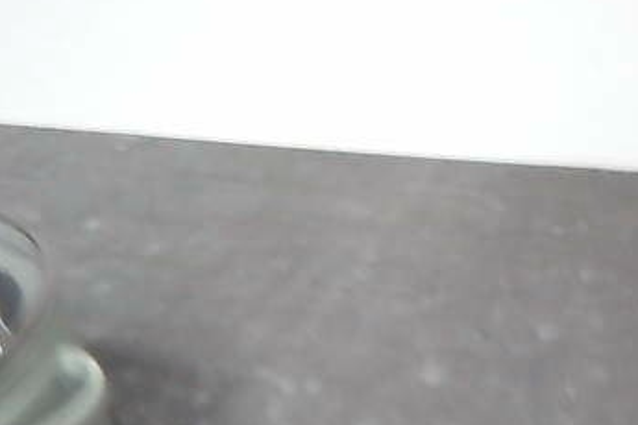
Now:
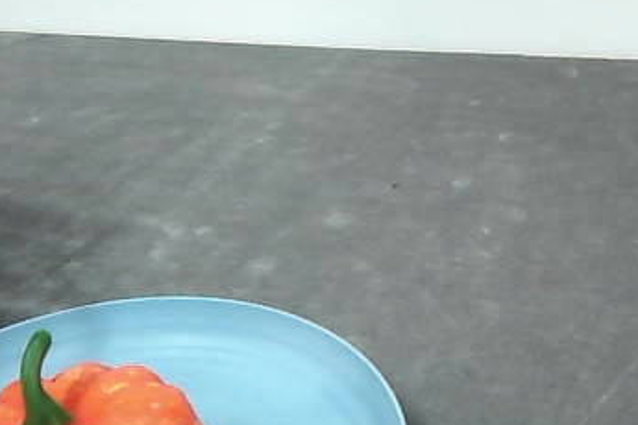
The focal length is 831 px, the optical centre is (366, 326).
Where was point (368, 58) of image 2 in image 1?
[455, 170]
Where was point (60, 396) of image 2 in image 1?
out of view
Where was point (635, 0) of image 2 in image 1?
out of view
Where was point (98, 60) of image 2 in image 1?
[207, 171]
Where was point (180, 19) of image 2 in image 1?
[279, 127]
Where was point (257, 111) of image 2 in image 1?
[355, 239]
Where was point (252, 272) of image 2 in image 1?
out of view
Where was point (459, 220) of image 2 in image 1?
[545, 379]
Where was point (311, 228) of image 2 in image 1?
[409, 385]
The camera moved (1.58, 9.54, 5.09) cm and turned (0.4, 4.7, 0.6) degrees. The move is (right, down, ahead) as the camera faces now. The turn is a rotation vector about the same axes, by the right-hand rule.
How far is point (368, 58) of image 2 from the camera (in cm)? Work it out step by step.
In image 1: (455, 170)
Lens distortion: small
With the camera's turn undone = (455, 170) rotated by (-0.4, -4.7, -0.6) degrees = (385, 176)
Disparity in y = 176 - 58 = 118 px
Pixels from centre = 176 - 326 = -150 px
Depth = (focal length * move down - pixels from centre * move ahead) / disparity = (831 * 9.54 - (-150) * 5.09) / 118 = (7927.74 - (-763.5)) / 118 = 8691.24 / 118 = 73.7 cm
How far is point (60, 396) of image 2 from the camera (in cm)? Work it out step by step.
In image 1: out of view, so can't triangulate
Depth ≈ 25.4 cm
